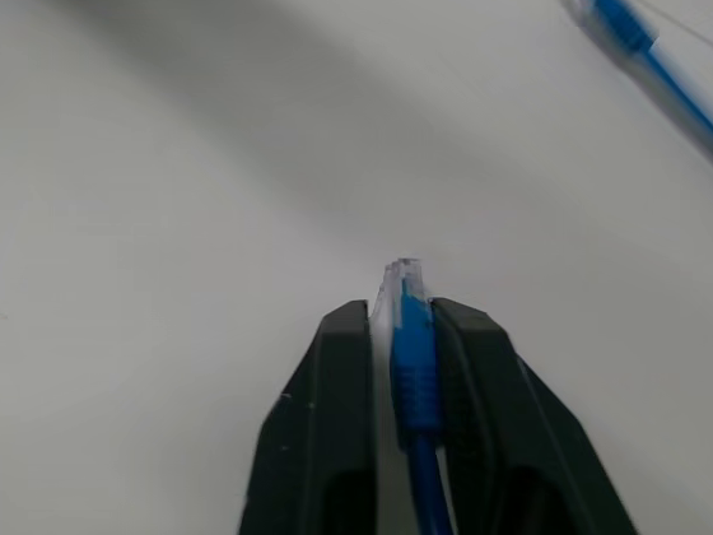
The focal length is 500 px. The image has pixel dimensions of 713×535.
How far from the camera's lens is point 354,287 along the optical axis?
0.113 m

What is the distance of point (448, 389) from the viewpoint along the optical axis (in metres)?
0.078

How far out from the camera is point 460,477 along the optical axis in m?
0.072

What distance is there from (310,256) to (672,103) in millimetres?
124

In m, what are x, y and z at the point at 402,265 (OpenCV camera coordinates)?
(0.010, 0.000, 0.113)

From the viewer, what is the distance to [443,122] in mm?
143

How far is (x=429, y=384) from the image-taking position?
84 millimetres

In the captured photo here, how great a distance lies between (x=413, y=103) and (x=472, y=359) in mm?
96

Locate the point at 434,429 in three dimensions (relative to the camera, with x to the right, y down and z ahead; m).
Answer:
(0.013, 0.026, 0.080)

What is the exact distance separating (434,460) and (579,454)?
0.024 m

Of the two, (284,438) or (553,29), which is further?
(553,29)

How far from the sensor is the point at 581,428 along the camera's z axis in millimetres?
65

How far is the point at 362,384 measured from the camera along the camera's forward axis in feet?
0.222

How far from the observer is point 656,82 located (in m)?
0.158

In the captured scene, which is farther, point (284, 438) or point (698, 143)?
point (698, 143)

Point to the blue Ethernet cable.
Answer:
(414,349)

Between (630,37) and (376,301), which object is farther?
(630,37)
